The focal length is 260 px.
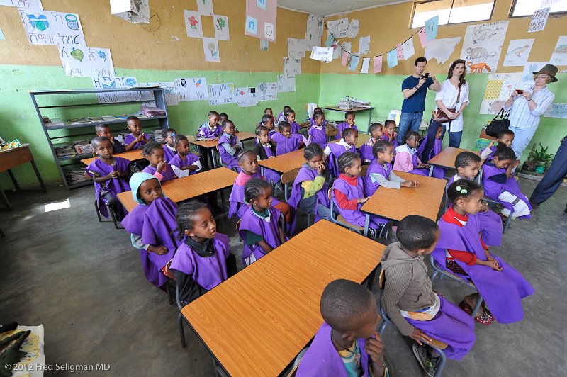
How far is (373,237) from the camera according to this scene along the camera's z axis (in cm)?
224

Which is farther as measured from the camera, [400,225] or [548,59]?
[548,59]

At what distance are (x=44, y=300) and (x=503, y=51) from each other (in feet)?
24.0

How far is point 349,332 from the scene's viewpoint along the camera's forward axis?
813 millimetres

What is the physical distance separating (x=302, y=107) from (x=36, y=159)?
19.4 ft

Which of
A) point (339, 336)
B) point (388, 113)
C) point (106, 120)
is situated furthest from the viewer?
point (388, 113)

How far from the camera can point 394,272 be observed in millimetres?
1208

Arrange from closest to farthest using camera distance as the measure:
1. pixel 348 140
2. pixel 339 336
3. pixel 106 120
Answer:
pixel 339 336 → pixel 348 140 → pixel 106 120

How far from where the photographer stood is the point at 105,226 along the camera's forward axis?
10.2 ft

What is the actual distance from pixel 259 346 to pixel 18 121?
197 inches

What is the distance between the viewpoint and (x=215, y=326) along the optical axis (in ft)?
3.43

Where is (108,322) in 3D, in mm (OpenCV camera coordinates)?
(-1292, 984, 1886)

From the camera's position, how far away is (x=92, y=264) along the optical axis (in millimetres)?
2463

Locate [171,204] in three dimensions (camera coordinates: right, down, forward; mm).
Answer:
(-842, 120, 1931)

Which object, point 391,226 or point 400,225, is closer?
point 400,225

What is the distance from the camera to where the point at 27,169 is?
4.03 m

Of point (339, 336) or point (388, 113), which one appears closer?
point (339, 336)

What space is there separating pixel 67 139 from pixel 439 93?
611cm

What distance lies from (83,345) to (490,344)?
270 cm

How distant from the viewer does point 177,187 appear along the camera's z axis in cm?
253

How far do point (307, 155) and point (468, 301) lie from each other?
1749mm

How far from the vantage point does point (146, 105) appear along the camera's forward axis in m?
4.76

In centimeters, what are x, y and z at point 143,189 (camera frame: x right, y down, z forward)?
(-102, 1, 187)
